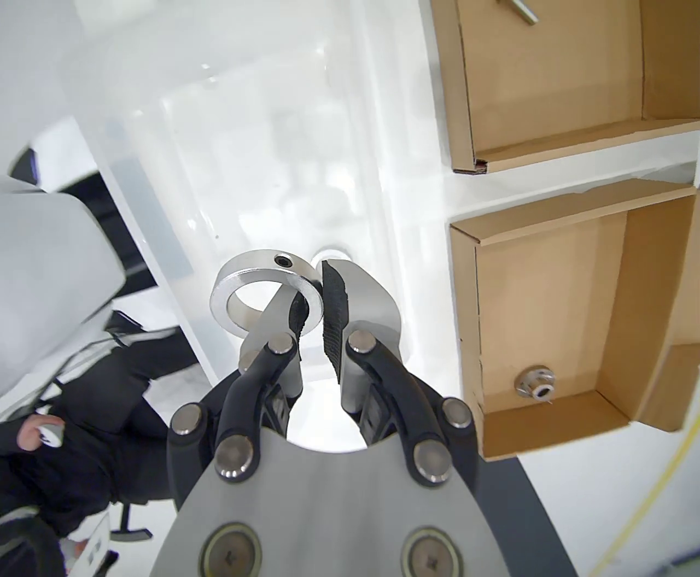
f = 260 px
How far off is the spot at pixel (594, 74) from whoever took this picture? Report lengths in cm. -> 21.4 centimeters.
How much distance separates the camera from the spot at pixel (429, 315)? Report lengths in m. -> 0.327 meters.
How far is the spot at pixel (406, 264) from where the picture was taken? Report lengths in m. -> 0.300 meters.
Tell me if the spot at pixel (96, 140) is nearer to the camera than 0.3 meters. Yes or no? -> Yes.
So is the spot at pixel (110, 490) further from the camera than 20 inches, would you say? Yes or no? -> Yes.
